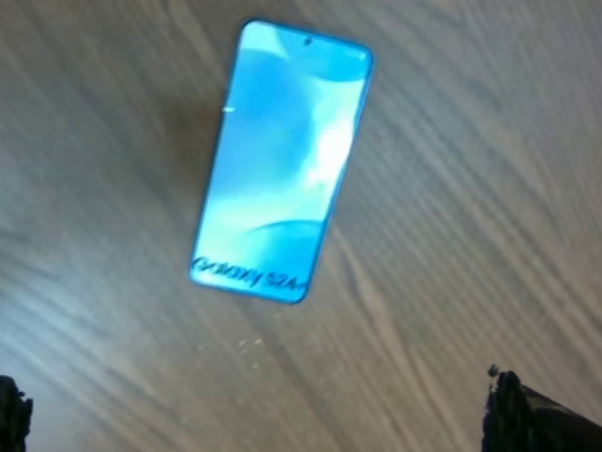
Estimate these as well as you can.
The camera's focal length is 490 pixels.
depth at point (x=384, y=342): 336 mm
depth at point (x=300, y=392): 341 mm
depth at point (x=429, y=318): 335 mm
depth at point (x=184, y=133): 283 mm
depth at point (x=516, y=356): 350 mm
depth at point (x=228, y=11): 267 mm
